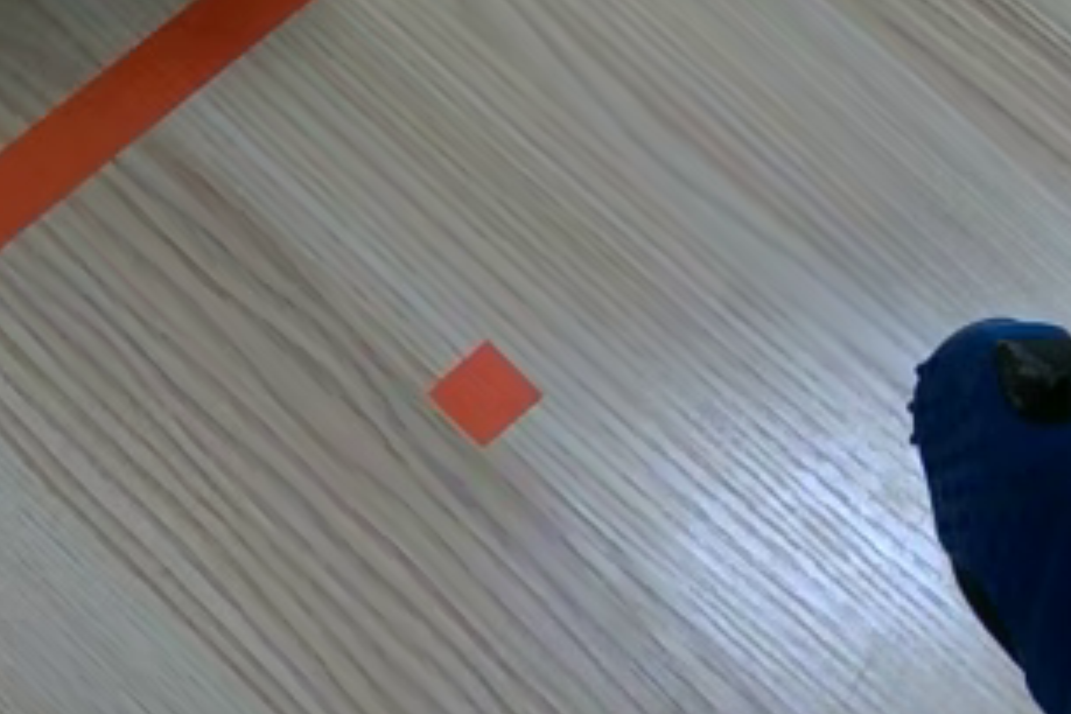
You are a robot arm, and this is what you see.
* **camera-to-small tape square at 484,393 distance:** 32.9 cm
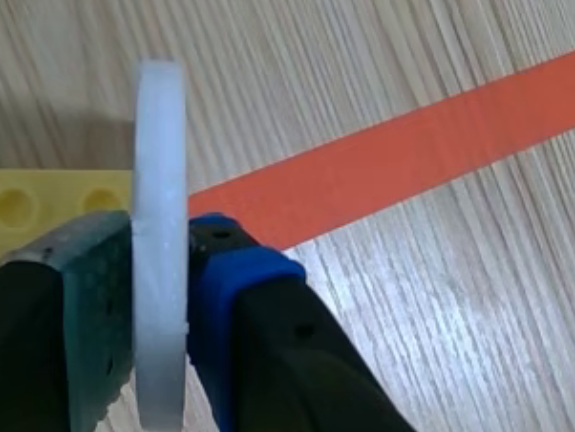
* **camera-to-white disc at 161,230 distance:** 9.2 cm
